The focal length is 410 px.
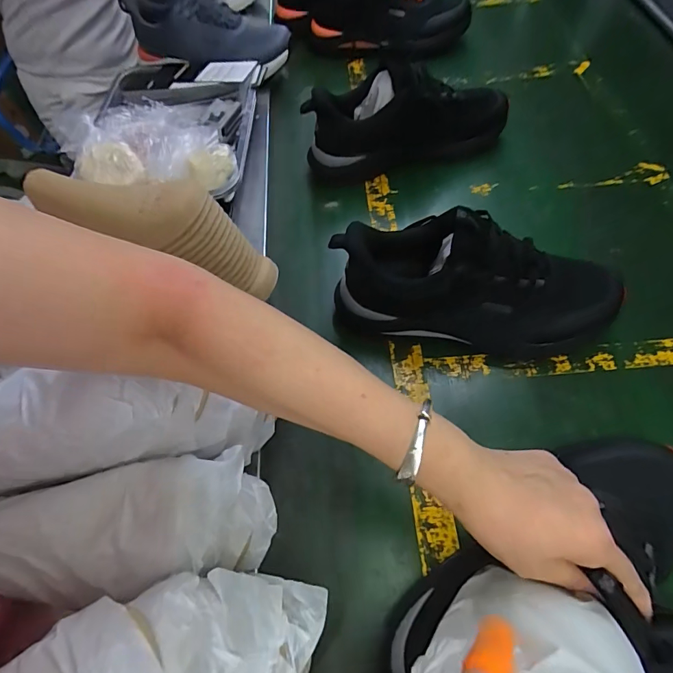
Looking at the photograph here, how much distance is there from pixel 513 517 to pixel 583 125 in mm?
681

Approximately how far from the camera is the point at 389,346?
510 mm

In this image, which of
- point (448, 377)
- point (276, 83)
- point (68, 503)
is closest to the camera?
point (68, 503)

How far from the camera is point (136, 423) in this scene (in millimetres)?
295

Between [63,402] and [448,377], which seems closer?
[63,402]

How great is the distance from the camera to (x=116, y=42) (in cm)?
86.1

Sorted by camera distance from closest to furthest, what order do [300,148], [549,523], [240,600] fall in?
[549,523] → [240,600] → [300,148]

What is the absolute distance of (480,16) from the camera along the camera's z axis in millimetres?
863

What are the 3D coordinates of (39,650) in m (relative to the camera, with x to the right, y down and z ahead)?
(-0.170, 0.180, 0.236)

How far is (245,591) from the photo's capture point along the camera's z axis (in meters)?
0.284

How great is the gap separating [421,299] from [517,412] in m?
0.168

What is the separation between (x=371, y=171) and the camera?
0.642 m

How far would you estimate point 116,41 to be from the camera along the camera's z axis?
2.826ft

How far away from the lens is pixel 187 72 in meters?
0.671

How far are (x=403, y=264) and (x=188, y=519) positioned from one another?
0.324m

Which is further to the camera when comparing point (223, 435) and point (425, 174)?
point (425, 174)

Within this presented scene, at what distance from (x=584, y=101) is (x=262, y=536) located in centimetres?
82.9

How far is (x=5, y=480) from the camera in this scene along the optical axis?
31.5cm

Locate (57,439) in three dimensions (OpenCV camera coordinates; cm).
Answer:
(-19.5, 7.2, 28.9)

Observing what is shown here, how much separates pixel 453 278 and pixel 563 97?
0.536 metres

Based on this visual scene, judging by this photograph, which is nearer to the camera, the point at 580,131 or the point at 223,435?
the point at 223,435

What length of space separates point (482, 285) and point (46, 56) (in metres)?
1.132

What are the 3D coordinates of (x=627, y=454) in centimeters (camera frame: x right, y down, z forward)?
(26.2, 10.7, 37.2)
